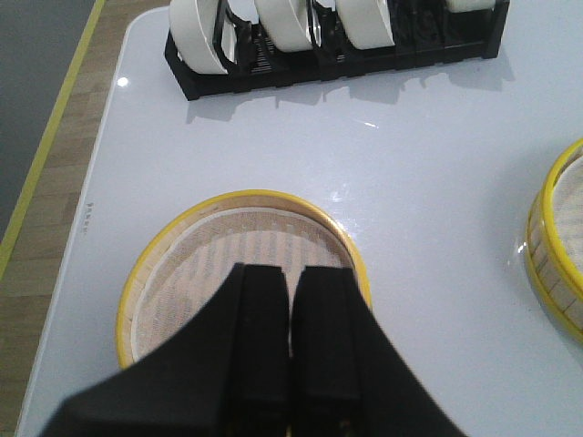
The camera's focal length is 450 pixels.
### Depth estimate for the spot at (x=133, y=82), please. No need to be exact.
Looking through the camera, the spot at (x=133, y=82) is about 0.66 m away.

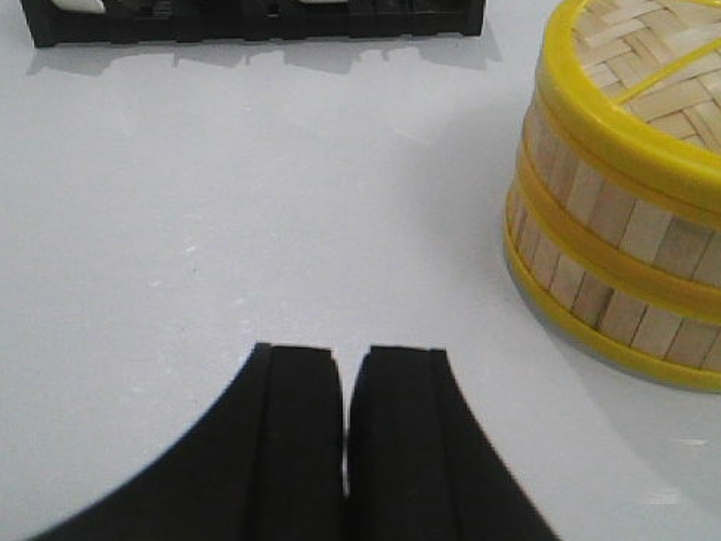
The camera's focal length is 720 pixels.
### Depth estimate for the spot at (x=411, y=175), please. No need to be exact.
Looking through the camera, the spot at (x=411, y=175) is about 0.53 m away.

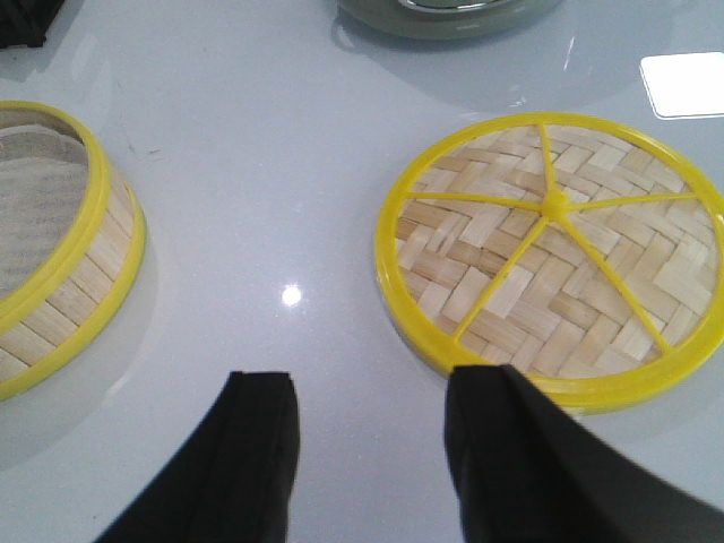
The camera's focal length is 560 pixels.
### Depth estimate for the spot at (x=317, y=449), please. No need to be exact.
Looking through the camera, the spot at (x=317, y=449) is about 0.31 m away.

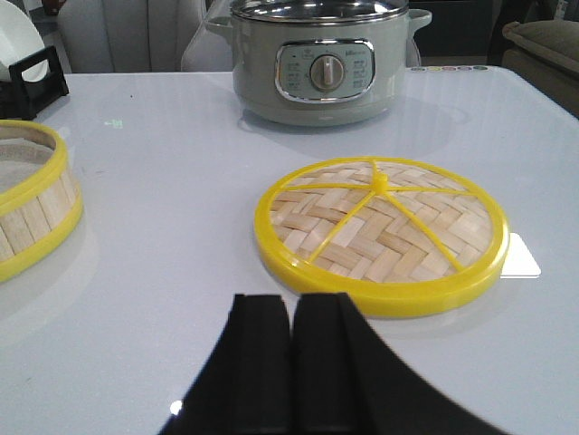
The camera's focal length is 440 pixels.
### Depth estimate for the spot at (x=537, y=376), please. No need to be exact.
Looking through the camera, the spot at (x=537, y=376) is about 0.28 m away.

